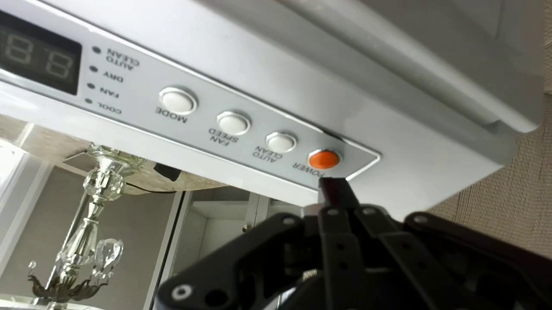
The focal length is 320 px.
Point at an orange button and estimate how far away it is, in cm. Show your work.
Location: (324, 158)
Opposite edges: (308, 159), (339, 159)
Size in the image = 339 - 308 = 31 px
True size ≈ 1.6 cm
Distance = focal length × true size / size in the image = 320 × 1.6 / 31 = 16.5 cm
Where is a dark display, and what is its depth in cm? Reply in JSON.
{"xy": [39, 54], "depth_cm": 12.0}
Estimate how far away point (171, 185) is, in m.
1.027
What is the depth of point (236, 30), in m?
0.112
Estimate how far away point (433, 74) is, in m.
0.140
